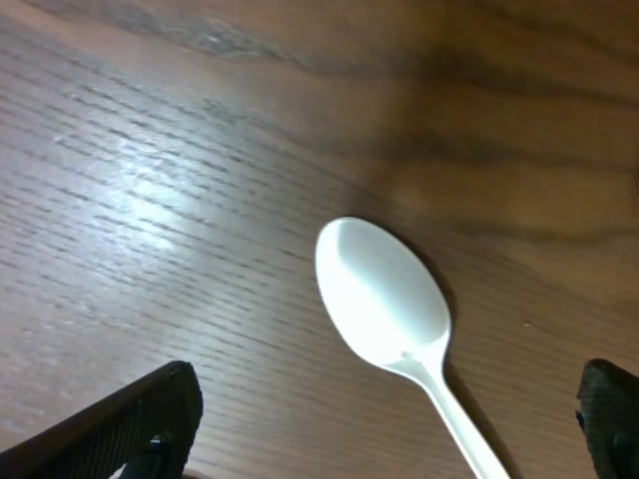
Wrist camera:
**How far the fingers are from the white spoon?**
Distance is 53 millimetres.

